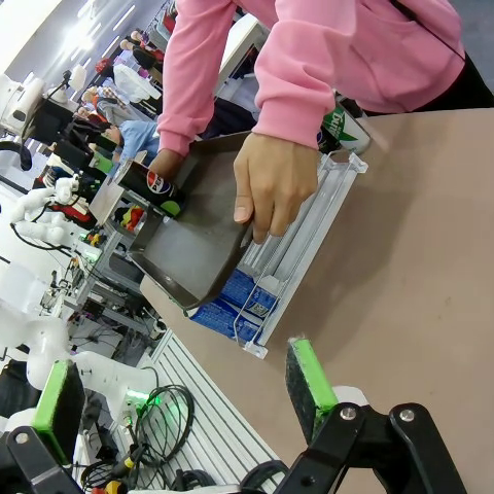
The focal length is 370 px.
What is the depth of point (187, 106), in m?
0.748
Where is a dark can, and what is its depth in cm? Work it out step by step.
Position in the image: (133, 177)
Edges: (144, 198), (158, 176)
Apparent span = sqrt((158 - 144)^2 + (198 - 176)^2) = 26 px
Physical span ≈ 4.8 cm
Depth = focal length * physical span / apparent span = 370 * 4.8 / 26 = 68.3 cm
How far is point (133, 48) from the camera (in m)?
4.499
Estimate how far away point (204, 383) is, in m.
0.931
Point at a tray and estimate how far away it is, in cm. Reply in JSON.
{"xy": [190, 252], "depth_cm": 63.8}
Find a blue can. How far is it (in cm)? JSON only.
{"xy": [217, 314], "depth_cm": 56.9}
